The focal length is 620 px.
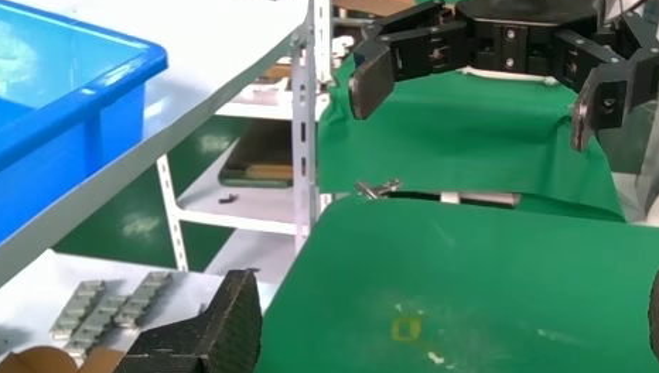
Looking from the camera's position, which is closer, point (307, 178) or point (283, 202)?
point (307, 178)

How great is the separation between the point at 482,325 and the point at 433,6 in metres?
0.432

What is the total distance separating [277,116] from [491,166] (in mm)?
561

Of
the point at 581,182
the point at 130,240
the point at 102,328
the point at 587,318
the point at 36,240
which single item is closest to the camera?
the point at 36,240

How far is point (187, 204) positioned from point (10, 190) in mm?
1576

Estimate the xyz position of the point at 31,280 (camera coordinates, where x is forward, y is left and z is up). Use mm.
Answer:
(982, 444, -145)

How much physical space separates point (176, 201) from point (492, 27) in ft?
5.340

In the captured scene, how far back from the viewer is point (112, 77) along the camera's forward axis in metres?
0.394

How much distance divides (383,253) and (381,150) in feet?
2.206

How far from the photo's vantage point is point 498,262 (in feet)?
2.537

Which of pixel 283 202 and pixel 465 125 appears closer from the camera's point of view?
pixel 465 125

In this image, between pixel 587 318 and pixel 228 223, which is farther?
pixel 228 223

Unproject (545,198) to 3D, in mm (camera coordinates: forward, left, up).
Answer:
(1373, -498, -26)

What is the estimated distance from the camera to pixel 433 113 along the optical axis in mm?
1389

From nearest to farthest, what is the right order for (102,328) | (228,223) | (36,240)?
(36,240) → (102,328) → (228,223)

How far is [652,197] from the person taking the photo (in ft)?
6.186

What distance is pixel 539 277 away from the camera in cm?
74.3

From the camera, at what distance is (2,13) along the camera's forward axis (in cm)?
46.1

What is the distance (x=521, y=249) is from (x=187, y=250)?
154.1 centimetres

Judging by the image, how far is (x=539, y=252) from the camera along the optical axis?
0.791 metres

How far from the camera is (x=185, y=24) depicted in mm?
685

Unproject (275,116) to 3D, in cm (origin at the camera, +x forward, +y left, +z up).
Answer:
(162.5, 13.1, 17.5)

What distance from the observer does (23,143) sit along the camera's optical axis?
325 mm
